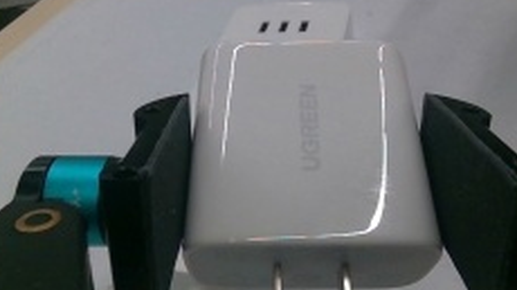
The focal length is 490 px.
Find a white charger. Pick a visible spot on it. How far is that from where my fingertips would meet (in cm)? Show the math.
Where the fingertips would meet: at (304, 160), depth ≈ 11.4 cm
White charger: at (311, 212), depth ≈ 8.4 cm
Forward = object depth − fingertip depth = 8.4 − 11.4 = -3.0 cm
Right of the fingertips ≈ -0.1 cm
Down from the fingertips ≈ 0.7 cm
Straight-line distance = √(forward² + right² + down²) = √((-3.0)² + (-0.1)² + 0.7²) = 3.1 cm
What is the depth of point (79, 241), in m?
0.065
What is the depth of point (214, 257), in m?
0.086
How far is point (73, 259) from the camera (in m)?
0.061
